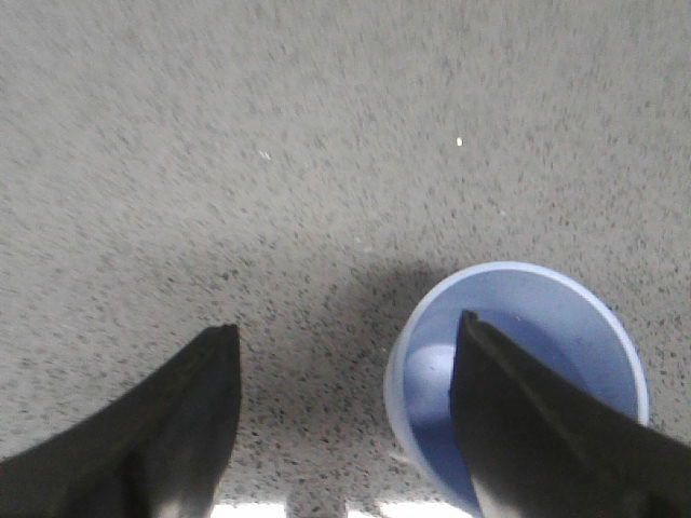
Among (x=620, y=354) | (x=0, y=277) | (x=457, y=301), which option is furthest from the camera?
(x=0, y=277)

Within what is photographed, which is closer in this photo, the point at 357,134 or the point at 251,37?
the point at 357,134

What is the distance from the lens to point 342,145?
1.004ft

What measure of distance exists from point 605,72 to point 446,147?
0.12 meters

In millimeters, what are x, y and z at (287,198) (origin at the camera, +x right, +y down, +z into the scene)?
(-33, -21, 293)

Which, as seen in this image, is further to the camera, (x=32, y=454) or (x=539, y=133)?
(x=539, y=133)

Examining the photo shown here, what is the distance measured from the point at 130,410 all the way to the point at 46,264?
23.0 centimetres

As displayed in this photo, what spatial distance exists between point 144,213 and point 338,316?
0.12 meters

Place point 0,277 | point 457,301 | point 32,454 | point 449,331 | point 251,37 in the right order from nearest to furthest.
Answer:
1. point 32,454
2. point 457,301
3. point 449,331
4. point 0,277
5. point 251,37

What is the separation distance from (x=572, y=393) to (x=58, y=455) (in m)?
0.07

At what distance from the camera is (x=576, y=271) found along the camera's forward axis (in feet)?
0.94

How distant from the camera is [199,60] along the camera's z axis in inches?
12.64

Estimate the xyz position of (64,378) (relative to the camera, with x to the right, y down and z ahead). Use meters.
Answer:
(-0.136, 0.069, 0.257)

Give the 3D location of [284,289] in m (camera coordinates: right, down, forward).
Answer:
(-0.032, 0.029, 0.276)

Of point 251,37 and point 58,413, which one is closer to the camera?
point 58,413

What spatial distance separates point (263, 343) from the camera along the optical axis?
267 mm

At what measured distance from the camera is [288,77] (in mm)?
320

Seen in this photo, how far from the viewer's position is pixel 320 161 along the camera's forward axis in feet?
0.99

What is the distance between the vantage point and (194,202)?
11.41 inches

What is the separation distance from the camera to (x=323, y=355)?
0.873 ft

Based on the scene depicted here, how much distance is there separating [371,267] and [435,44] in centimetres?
15.2

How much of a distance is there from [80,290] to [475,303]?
0.20m

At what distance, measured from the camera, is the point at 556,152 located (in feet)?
1.02
